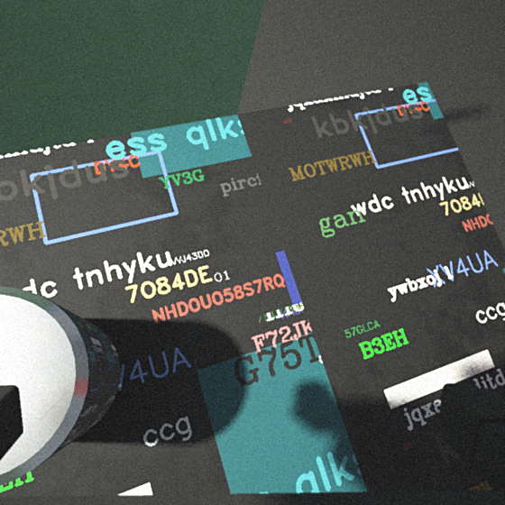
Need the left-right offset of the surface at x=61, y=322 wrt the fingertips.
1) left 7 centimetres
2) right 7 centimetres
1)
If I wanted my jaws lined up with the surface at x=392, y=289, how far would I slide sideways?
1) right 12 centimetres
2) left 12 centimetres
1)
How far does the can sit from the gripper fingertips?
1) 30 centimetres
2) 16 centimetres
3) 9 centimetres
3)
